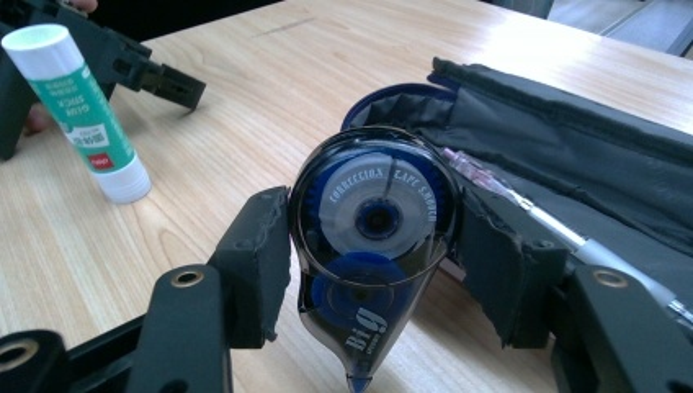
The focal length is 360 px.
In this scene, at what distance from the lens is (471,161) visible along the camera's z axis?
0.720 feet

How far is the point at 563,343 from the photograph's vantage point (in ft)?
0.218

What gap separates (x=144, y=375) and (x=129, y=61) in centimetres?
22.7

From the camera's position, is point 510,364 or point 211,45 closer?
point 510,364

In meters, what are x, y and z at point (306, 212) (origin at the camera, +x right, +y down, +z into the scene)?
(-0.010, 0.004, 0.093)

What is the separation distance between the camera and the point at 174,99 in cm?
26.2

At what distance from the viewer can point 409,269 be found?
94 millimetres

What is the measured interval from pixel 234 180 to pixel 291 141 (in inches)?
2.04

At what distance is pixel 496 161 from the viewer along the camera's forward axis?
0.736 ft

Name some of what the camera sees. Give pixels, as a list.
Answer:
- clear blue correction tape dispenser (371, 246)

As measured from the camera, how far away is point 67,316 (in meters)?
0.166

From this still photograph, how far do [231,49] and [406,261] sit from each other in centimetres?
34.2

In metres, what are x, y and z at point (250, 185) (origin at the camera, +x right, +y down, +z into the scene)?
(-0.060, -0.007, 0.226)

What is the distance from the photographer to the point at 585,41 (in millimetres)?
374

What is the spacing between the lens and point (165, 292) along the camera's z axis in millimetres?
62

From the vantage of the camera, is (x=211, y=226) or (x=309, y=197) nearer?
(x=309, y=197)

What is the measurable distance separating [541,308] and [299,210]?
59 millimetres
